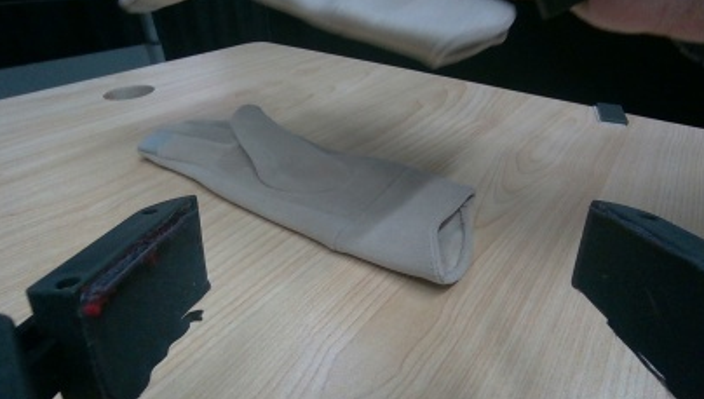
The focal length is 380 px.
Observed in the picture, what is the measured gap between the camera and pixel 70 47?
136.3 cm

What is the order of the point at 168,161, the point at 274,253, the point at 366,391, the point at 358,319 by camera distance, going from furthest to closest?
the point at 168,161, the point at 274,253, the point at 358,319, the point at 366,391

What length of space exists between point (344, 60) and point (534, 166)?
319 millimetres

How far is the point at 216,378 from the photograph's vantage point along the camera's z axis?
138 mm

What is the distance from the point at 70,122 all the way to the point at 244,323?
0.30 m

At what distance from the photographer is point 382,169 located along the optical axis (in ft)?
0.85

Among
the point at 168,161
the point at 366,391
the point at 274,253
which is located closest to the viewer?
the point at 366,391

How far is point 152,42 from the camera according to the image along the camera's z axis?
1541 mm

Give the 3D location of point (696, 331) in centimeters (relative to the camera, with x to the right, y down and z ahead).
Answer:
(5.9, 2.3, 6.4)

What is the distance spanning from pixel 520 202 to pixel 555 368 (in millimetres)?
111

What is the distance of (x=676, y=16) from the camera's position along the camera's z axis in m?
0.15

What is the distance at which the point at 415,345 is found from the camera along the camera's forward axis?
148 millimetres

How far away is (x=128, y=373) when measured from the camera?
6.3 cm

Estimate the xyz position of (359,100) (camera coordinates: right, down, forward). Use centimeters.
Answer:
(0.8, -9.9, 37.7)

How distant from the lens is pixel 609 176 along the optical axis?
0.25 meters

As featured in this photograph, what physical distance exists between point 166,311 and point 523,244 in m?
0.18

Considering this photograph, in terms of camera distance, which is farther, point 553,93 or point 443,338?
point 553,93

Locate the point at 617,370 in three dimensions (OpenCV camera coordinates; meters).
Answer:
(0.099, 0.063, 0.139)

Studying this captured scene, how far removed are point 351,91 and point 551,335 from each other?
31.1 centimetres

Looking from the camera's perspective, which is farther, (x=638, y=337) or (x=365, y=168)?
(x=365, y=168)

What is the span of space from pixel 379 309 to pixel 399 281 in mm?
20

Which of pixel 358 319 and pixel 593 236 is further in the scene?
pixel 358 319

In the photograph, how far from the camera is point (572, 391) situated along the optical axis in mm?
132
